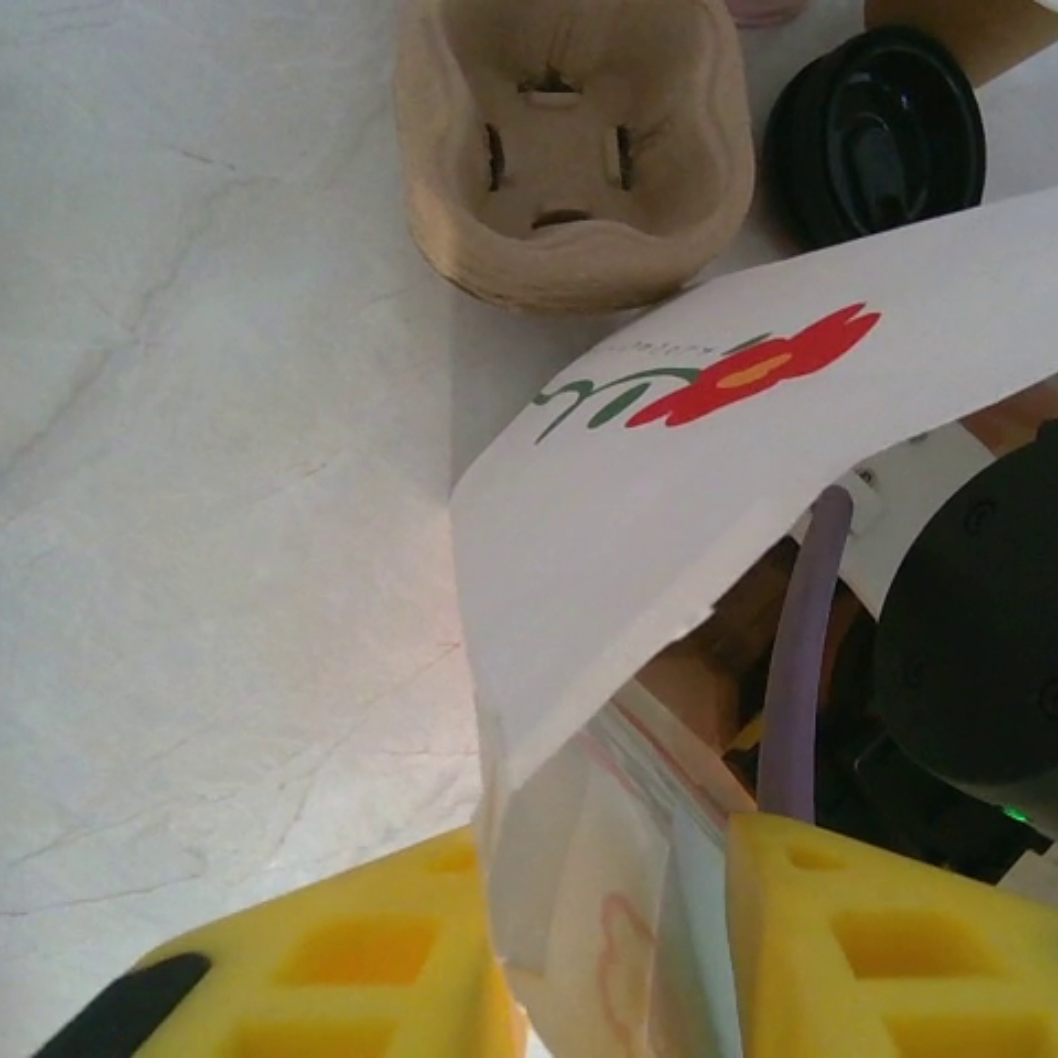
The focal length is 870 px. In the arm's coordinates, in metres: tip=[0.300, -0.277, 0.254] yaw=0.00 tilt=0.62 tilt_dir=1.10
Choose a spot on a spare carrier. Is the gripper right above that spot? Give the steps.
Spare carrier: pixel (571, 133)
Spot straight below the gripper: (428, 685)
Gap right in the picture ≈ 0.040 m
Gap up in the picture ≈ 0.187 m
Picture right, in the arm's axes = (cos(yaw), sin(yaw)) = (cos(0.00), sin(0.00)) = (1.000, 0.000)
Picture up, in the arm's axes = (-sin(yaw), cos(yaw)) = (0.000, 1.000)
Move = gap right × picture right + gap up × picture up = 0.040 × (1.000, 0.000) + 0.187 × (0.000, 1.000) = (0.040, 0.187) m
Goal = tip + move = (0.300, -0.277) + (0.040, 0.187) = (0.340, -0.090) m
Distance to move = √(0.040² + 0.187²) = 0.191 m
Lined up (within 0.02 m)? 0.191 ≥ 0.02, so no
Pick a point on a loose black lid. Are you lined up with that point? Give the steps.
Loose black lid: pixel (880, 150)
Spot straight below the gripper: (428, 685)
Gap right in the picture ≈ 0.173 m
Gap up in the picture ≈ 0.211 m
Picture right, in the arm's axes = (cos(yaw), sin(yaw)) = (cos(0.00), sin(0.00)) = (1.000, 0.000)
Picture up, in the arm's axes = (-sin(yaw), cos(yaw)) = (0.000, 1.000)
Move = gap right × picture right + gap up × picture up = 0.173 × (1.000, 0.000) + 0.211 × (0.000, 1.000) = (0.173, 0.211) m
Goal = tip + move = (0.300, -0.277) + (0.173, 0.211) = (0.473, -0.066) m
Distance to move = √(0.173² + 0.211²) = 0.273 m
Lined up (within 0.02 m)? 0.273 ≥ 0.02, so no
